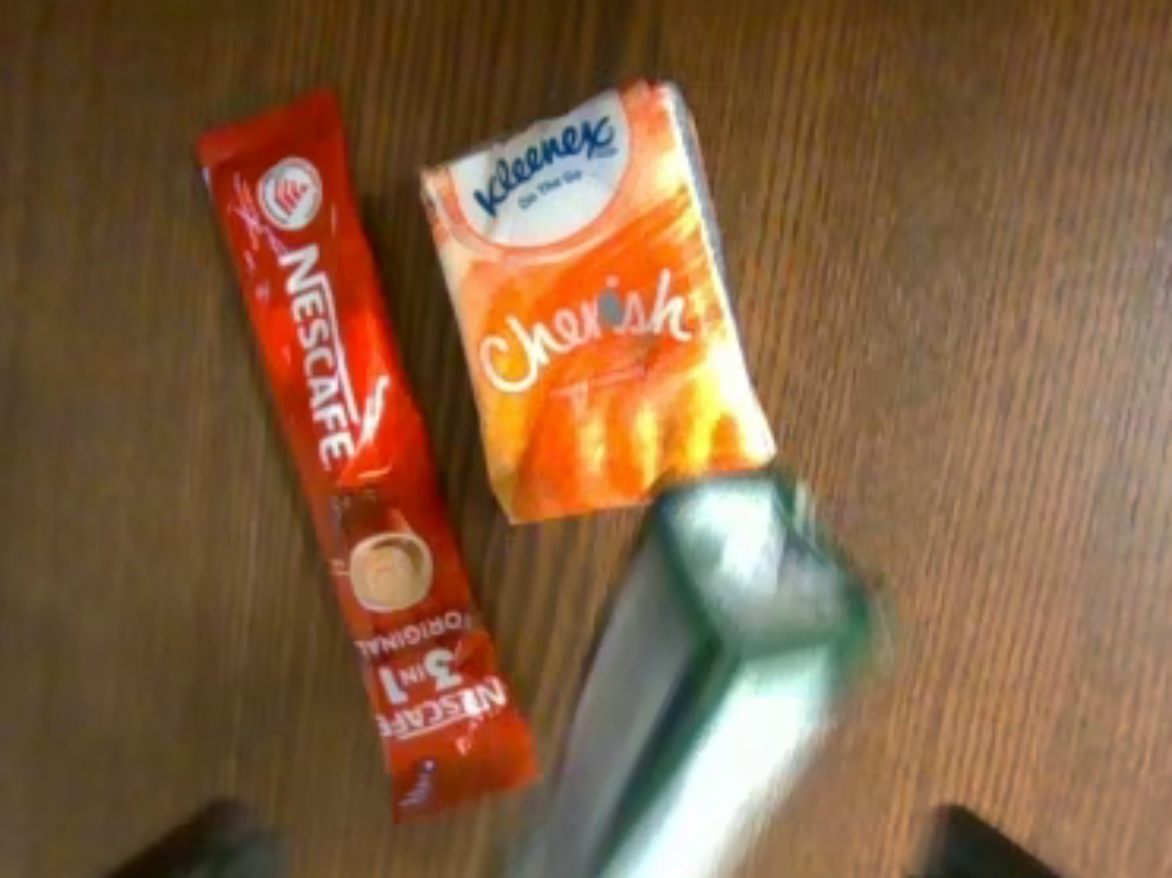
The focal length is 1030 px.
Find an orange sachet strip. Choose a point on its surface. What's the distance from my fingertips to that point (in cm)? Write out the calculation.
Where the fingertips would meet: pixel (582, 856), depth ≈ 9.5 cm
Orange sachet strip: pixel (273, 156), depth ≈ 22.5 cm
Forward = object depth − fingertip depth = 22.5 − 9.5 = 13.0 cm
Right of the fingertips ≈ -6.8 cm
Down from the fingertips ≈ -10.6 cm
Total distance = √(forward² + right² + down²) = √(13.0² + (-6.8)² + (-10.6)²) = 18.1 cm
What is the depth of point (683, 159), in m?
0.19
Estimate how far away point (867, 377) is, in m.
0.21
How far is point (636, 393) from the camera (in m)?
0.20
